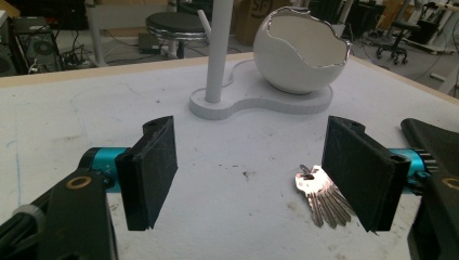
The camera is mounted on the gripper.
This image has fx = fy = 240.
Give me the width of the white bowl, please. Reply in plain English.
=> It measures about 4.9 in.
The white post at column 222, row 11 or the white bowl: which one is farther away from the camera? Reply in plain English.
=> Looks like the white bowl.
